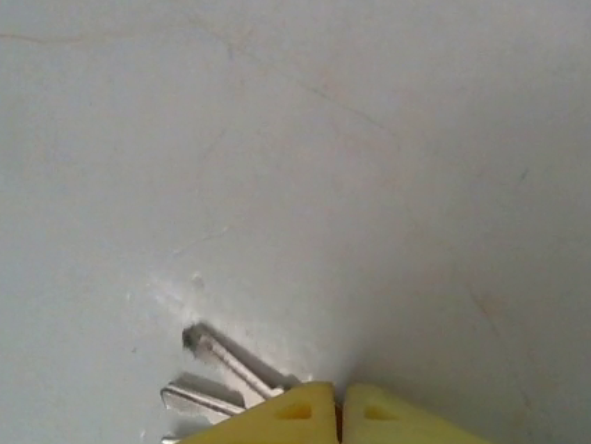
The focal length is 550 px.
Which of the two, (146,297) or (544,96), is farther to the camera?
(146,297)

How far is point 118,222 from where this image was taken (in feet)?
0.365

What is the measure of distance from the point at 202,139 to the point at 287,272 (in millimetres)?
29

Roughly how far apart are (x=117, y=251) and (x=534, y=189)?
0.261ft

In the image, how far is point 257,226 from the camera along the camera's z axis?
10.1cm

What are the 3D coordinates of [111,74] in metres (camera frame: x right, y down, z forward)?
(-0.036, -0.029, 0.108)

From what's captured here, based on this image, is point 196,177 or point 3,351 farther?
point 3,351

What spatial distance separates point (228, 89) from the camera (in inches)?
3.93

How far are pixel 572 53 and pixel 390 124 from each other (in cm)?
3.0

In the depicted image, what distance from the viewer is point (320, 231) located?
97 millimetres

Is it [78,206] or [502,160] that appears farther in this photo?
[78,206]

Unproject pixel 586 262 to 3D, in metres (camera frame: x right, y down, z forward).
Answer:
(0.045, 0.006, 0.082)

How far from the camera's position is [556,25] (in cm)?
8.0

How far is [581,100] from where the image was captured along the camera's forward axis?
0.079m

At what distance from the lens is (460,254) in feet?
0.290

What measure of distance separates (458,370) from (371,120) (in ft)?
0.147

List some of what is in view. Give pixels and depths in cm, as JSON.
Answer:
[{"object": "key", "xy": [231, 363], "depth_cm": 10.6}]

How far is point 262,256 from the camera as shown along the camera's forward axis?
0.101 meters
